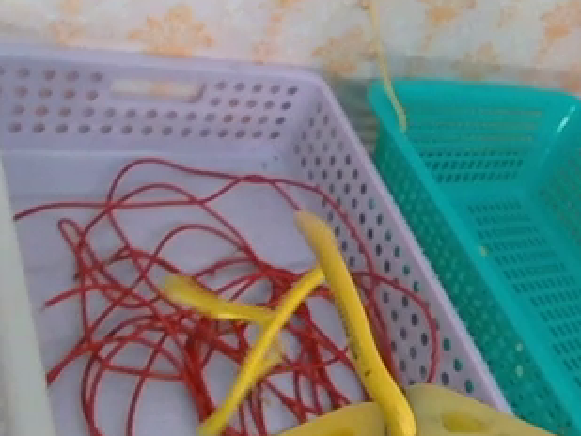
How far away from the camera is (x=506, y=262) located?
24.79 inches

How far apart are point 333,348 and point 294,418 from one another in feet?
0.178

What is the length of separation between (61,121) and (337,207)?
200 millimetres

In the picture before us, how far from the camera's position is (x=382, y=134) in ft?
1.753

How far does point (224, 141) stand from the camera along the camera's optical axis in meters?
0.592

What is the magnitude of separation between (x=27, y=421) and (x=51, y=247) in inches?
7.72

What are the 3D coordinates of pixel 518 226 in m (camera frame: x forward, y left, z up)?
(0.669, -0.211, -0.008)

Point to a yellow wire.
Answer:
(337,290)

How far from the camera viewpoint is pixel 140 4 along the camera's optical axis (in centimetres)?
49.6

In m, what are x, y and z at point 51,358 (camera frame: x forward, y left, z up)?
(0.435, 0.129, -0.076)

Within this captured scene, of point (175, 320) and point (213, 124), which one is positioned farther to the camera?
point (213, 124)

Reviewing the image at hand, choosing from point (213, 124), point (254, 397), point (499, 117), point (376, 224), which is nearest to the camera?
point (254, 397)

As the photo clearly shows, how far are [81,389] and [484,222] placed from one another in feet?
1.238

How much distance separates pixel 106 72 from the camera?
51.0 centimetres

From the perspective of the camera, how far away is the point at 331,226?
0.563 m

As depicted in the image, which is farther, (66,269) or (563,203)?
(563,203)

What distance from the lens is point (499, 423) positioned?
80 mm

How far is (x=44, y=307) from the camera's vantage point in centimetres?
45.3
